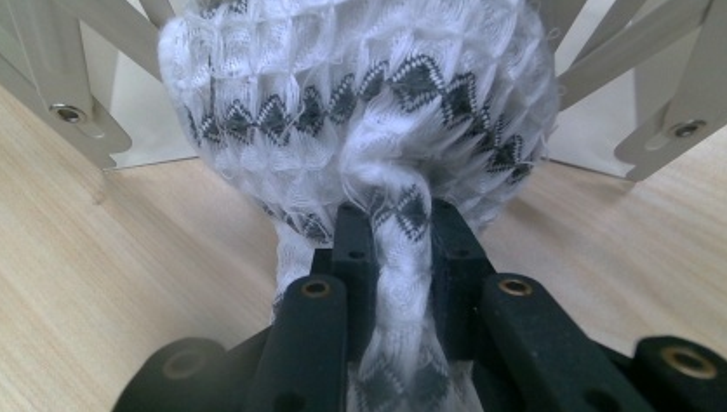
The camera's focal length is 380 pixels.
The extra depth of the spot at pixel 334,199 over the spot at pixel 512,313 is 0.03 metres.
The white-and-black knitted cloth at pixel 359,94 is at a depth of 0.08 metres.
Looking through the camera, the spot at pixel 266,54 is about 0.08 metres away.
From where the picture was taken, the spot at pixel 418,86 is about 0.08 metres away.
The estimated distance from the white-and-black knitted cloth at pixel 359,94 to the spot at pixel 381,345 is 0.05 metres.
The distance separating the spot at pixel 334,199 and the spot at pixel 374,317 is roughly 0.03 metres.
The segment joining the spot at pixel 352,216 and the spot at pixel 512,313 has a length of 0.04 metres.
